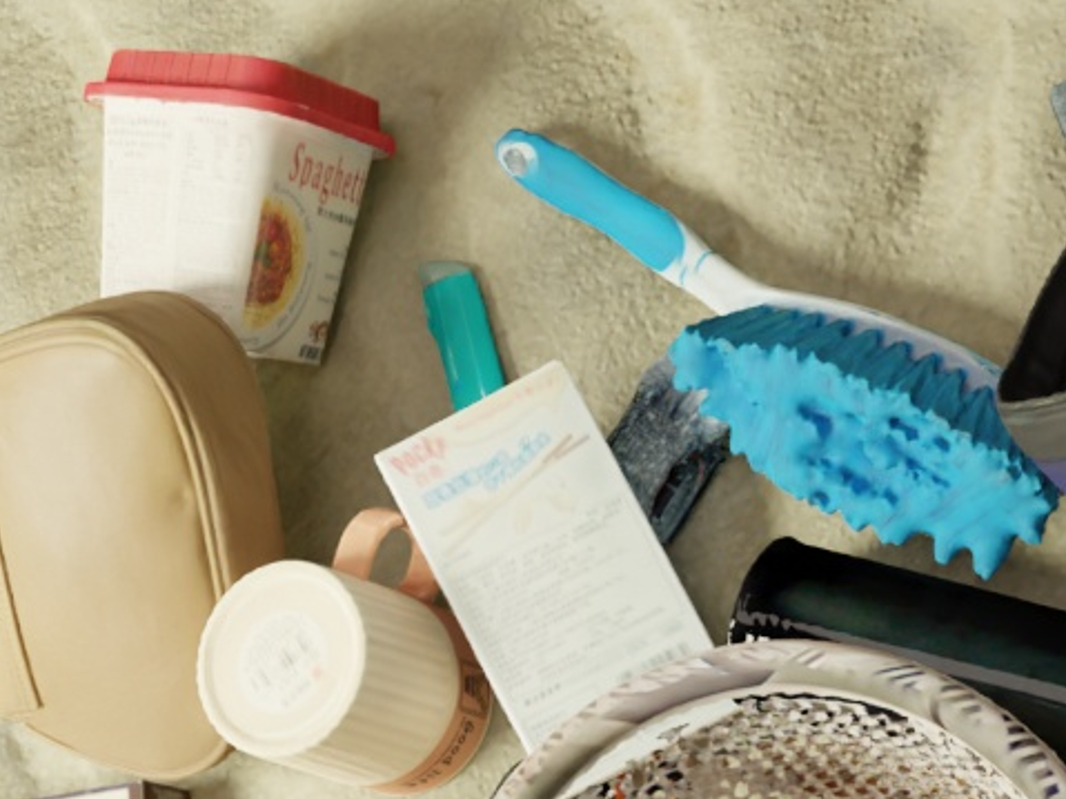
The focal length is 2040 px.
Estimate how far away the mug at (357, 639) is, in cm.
83.5
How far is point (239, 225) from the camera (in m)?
0.86
